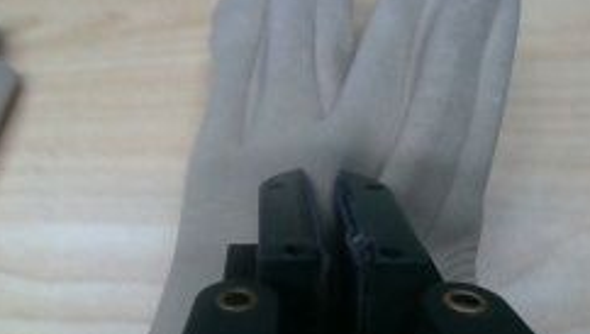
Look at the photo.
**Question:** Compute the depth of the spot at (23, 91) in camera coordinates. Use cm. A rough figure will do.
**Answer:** The spot at (23, 91) sits about 20 centimetres away.

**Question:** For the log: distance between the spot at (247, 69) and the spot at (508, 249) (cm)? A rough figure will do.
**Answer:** Close to 9 centimetres.

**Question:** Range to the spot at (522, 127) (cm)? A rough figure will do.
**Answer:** 17 centimetres from the camera.

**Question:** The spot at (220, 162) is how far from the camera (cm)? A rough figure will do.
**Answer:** I'd say 12 centimetres.

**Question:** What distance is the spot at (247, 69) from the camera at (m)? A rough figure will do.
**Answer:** 0.14 metres from the camera.

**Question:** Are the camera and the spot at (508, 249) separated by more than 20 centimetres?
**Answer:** nope

